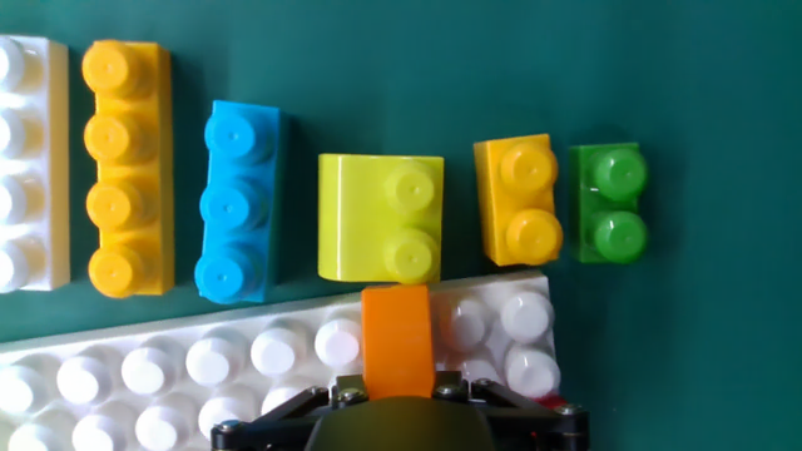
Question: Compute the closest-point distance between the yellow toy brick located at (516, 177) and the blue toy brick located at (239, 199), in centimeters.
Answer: About 9.6 cm.

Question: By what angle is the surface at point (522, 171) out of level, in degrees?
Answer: About 2 degrees.

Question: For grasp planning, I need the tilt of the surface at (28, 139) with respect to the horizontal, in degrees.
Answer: About 73 degrees.

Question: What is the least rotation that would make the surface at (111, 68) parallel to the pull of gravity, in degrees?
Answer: About 85 degrees.

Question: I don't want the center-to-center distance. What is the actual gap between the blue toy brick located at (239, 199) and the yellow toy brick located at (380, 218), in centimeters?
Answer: About 1.7 cm.

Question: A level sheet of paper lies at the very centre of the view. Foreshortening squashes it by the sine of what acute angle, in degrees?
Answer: About 83 degrees.

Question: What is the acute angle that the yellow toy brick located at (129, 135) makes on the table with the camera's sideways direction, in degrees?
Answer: About 89 degrees.

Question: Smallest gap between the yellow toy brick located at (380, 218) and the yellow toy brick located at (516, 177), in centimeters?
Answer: About 2.2 cm.

